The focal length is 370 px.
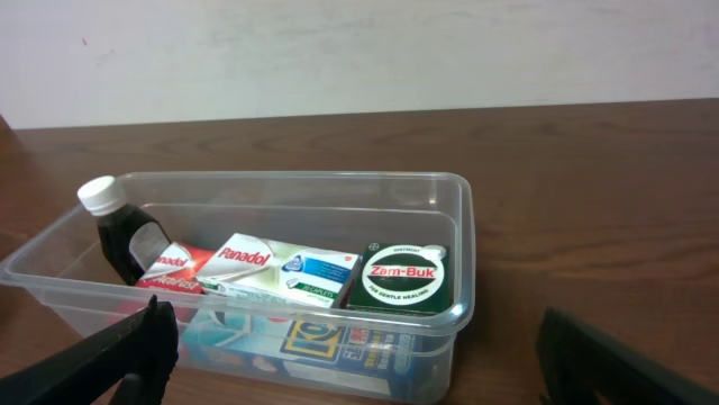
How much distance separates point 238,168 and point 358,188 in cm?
28.8

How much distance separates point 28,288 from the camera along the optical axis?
248mm

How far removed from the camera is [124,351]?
0.244 feet

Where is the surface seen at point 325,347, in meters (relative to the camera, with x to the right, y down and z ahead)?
(-0.019, 0.090, 0.225)

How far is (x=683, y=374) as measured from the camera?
224 millimetres

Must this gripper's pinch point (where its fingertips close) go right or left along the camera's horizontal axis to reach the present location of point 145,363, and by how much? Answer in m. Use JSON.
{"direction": "left", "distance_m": 0.048}

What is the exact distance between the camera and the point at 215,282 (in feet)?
0.895

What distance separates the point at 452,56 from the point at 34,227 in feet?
1.991

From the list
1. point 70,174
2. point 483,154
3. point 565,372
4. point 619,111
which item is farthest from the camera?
point 70,174

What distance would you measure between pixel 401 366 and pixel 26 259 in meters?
0.275

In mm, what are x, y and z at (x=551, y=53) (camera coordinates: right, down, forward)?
(273, -207, 508)

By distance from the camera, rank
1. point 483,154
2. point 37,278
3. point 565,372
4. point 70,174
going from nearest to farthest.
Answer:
point 565,372 < point 37,278 < point 483,154 < point 70,174

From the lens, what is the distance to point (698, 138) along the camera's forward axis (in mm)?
427

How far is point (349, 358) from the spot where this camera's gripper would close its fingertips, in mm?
141

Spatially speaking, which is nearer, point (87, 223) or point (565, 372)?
point (565, 372)

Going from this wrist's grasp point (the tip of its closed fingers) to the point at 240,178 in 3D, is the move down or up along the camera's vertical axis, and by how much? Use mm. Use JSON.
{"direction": "up", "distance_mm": 55}

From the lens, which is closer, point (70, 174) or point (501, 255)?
point (501, 255)

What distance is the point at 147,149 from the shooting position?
0.631 metres

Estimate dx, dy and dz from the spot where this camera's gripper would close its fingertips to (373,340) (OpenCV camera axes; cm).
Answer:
(1.0, 4.4, 11.1)

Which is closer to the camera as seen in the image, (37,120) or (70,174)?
(70,174)

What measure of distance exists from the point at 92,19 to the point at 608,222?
0.828m

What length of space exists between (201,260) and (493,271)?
24.9cm

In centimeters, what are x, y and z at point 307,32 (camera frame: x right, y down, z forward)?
(-7.6, -26.2, 56.4)

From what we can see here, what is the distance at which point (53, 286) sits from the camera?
0.237 metres

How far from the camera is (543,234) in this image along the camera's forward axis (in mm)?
337

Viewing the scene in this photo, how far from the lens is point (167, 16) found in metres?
0.599

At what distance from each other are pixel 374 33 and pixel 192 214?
373 millimetres
